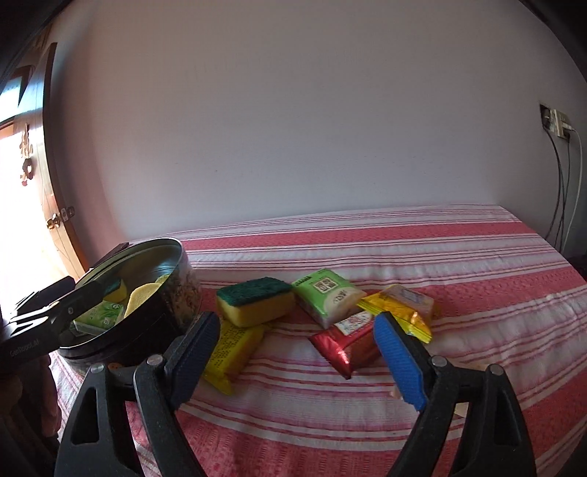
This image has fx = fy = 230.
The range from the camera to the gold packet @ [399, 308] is 15 cm.
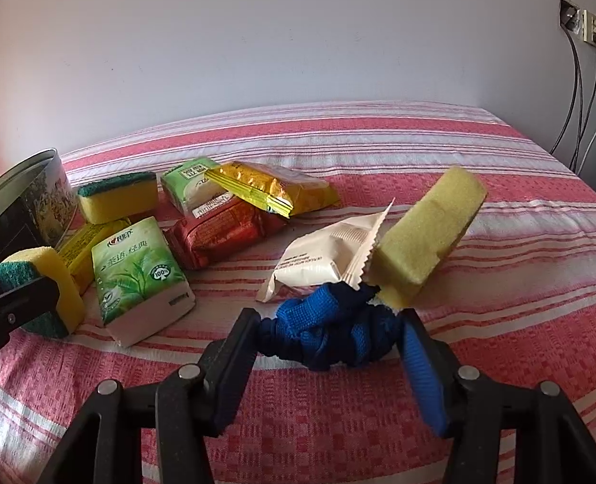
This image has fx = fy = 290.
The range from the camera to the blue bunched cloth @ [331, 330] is 10 cm.
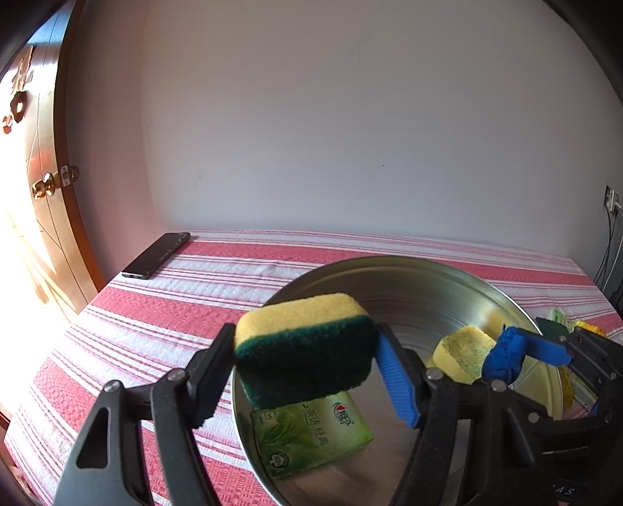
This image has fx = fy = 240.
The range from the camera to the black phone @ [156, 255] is 37 cm.
